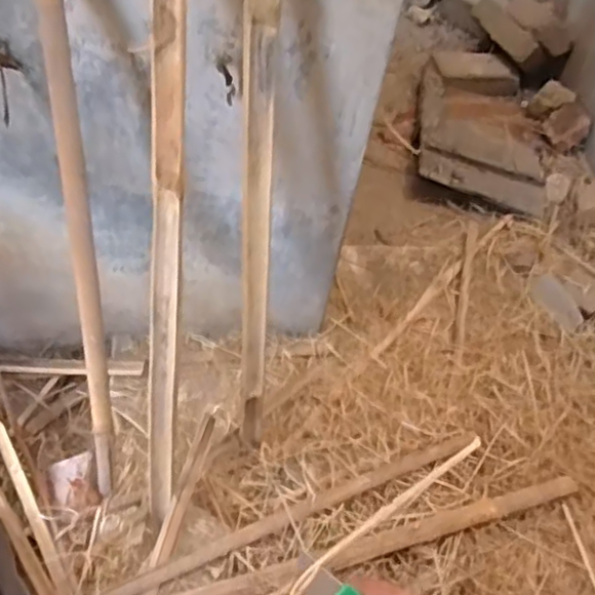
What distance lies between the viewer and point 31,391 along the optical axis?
3.601 ft

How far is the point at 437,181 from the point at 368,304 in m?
0.332

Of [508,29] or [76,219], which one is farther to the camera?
[508,29]

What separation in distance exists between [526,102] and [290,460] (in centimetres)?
113.9

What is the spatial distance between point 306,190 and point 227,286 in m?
0.232

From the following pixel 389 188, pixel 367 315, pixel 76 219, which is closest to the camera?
pixel 76 219

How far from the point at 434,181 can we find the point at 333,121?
2.168ft

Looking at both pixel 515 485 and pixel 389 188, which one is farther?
pixel 389 188

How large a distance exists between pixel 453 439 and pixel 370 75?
0.564 metres

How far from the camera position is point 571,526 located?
3.317 feet

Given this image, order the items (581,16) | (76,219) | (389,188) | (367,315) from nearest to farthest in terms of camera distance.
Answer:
(76,219)
(367,315)
(389,188)
(581,16)

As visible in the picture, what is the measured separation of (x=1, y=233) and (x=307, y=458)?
54.8 cm

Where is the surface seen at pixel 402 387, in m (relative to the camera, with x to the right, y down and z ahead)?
(0.176, 0.151, 1.142)

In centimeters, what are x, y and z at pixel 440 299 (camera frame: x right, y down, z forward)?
(26.8, 0.4, 128.6)

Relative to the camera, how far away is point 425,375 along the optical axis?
115.9 cm

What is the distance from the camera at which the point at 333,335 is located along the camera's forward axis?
3.994 feet

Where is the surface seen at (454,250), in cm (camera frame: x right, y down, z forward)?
(31.4, -9.2, 137.5)

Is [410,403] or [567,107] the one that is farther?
[567,107]

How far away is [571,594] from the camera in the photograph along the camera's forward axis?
958mm

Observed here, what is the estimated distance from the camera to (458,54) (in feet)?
5.657

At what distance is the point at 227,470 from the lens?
3.309 feet

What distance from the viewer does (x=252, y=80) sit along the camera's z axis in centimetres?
71.5

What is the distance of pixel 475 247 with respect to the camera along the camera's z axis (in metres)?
1.368
